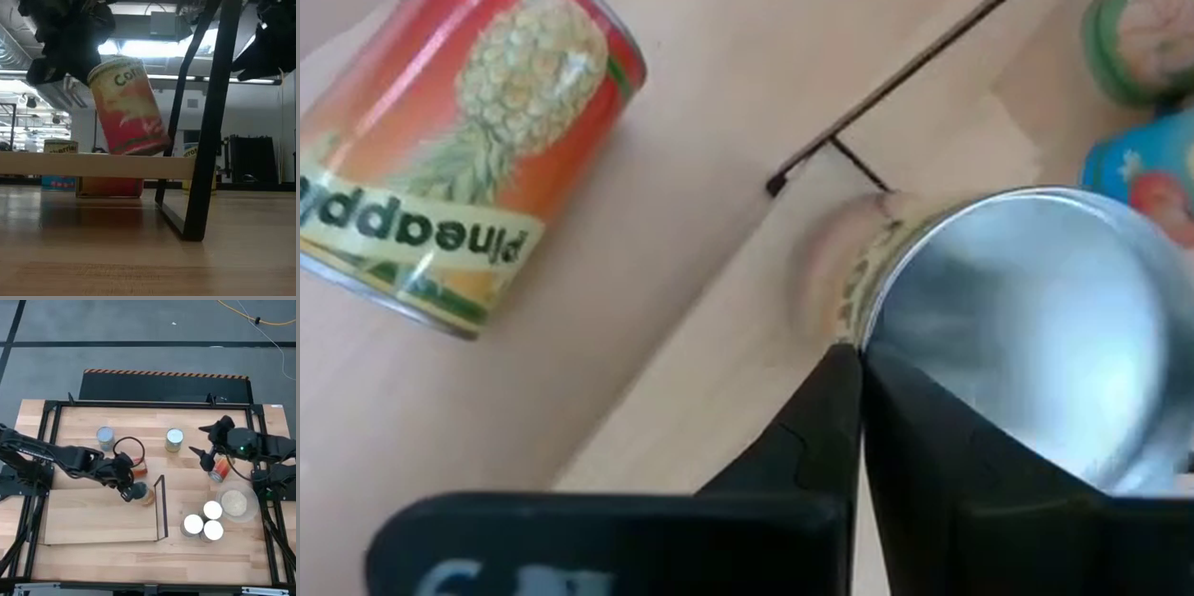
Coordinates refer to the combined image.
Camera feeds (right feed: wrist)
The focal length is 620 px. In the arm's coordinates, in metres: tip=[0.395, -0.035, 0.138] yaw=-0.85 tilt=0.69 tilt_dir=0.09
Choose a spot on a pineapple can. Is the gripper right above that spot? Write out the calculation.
Pineapple can: at (434, 158)
Going straight down, the gripper lands at: (704, 370)
Gap right in the picture ≈ -0.077 m
Gap up in the picture ≈ 0.050 m
Picture right, in the arm's axes = (cos(yaw), sin(yaw)) = (cos(-0.85), sin(-0.85)) = (0.660, -0.751)
Picture up, in the arm's axes = (-sin(yaw), cos(yaw)) = (0.751, 0.660)
Move = gap right * picture right + gap up * picture up = -0.077 * (0.660, -0.751) + 0.050 * (0.751, 0.660) = (-0.013, 0.091) m
Goal = tip + move = (0.395, -0.035) + (-0.013, 0.091) = (0.382, 0.056) m
Length of the move = sqrt((-0.013)^2 + 0.091^2) = 0.092 m
Lined up (within 0.02 m)? 0.092 >= 0.02, so no
